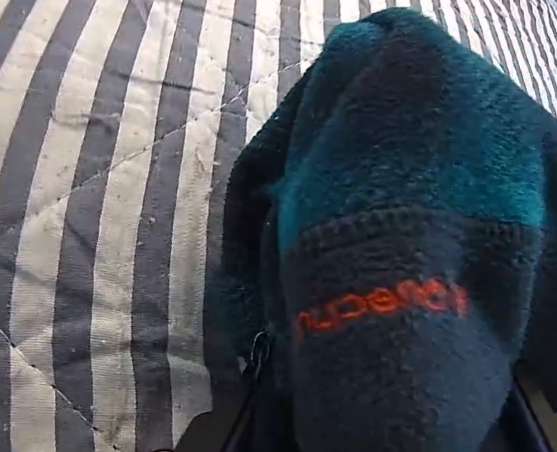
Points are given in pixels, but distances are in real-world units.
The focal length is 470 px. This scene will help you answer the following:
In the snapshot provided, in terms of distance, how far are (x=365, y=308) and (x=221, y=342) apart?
0.063 m

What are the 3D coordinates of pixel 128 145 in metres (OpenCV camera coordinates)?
(-0.047, -0.025, 0.138)

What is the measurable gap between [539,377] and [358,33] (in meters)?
0.095

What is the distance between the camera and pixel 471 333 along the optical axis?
0.257ft

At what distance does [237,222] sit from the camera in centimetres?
13.4

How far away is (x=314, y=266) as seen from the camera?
8.5cm

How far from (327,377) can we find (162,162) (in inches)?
3.56

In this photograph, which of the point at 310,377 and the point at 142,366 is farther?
the point at 142,366

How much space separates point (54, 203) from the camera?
120mm

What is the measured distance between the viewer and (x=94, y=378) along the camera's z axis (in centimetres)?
10.9

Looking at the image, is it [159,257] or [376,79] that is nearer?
[376,79]

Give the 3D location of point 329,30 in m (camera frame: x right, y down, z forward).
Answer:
(0.021, -0.094, 0.208)

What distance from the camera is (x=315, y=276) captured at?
0.084 metres

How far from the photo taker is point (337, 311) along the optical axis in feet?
0.264

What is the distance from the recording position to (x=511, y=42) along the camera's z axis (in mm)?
336

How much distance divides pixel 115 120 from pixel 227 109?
1.64 inches

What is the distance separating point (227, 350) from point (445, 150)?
0.269ft

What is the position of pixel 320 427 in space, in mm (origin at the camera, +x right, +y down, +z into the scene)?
(6, 36, 77)

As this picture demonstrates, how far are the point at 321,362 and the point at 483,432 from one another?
0.034 meters

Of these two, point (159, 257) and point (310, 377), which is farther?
point (159, 257)

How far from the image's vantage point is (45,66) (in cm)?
13.2
